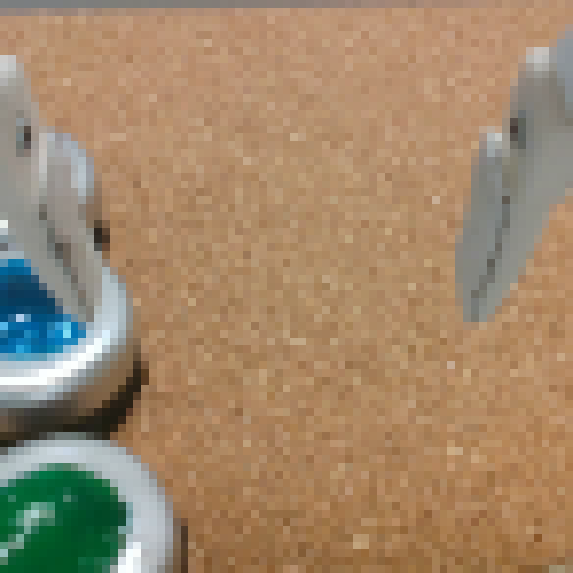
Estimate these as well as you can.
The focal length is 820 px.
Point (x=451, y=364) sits 0.308 m from the camera.
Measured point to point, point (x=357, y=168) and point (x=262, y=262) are 0.075 m apart.
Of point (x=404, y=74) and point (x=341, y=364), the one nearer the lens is point (x=341, y=364).
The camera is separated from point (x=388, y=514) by 0.267 m.
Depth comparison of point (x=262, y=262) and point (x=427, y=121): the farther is point (x=427, y=121).
